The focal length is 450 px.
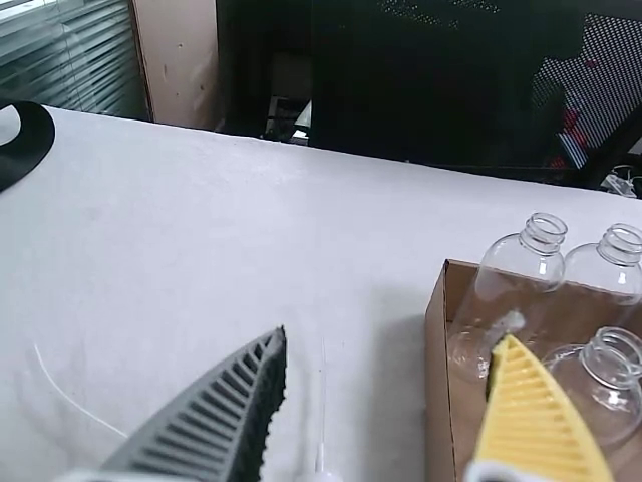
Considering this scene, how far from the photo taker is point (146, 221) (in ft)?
1.457

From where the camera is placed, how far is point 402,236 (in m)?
0.458

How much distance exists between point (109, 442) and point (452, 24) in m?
0.587

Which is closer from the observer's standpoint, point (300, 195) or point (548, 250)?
point (548, 250)

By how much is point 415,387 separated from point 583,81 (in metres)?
0.552

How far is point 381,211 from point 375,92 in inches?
10.26

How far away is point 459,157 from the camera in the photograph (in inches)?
28.16

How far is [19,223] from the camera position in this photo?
0.426 m

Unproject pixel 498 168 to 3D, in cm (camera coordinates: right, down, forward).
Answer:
(28.3, -12.1, 72.3)

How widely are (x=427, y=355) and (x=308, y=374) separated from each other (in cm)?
8.9

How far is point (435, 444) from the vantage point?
267 millimetres

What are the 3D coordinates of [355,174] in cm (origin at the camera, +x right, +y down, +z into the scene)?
(4.2, -8.4, 54.1)

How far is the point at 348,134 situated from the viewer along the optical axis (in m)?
0.721

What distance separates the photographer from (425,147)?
2.319 feet

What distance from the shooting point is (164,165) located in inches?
20.62

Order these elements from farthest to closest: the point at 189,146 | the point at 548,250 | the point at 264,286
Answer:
the point at 189,146, the point at 264,286, the point at 548,250

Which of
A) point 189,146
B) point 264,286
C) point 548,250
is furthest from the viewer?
point 189,146

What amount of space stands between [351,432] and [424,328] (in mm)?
111

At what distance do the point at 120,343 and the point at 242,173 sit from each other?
0.830 ft

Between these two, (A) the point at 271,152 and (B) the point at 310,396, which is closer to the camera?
(B) the point at 310,396

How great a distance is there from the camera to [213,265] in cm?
40.5

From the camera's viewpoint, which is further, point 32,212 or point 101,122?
point 101,122

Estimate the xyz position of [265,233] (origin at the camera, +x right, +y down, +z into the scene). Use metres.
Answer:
(-0.054, -0.011, 0.445)
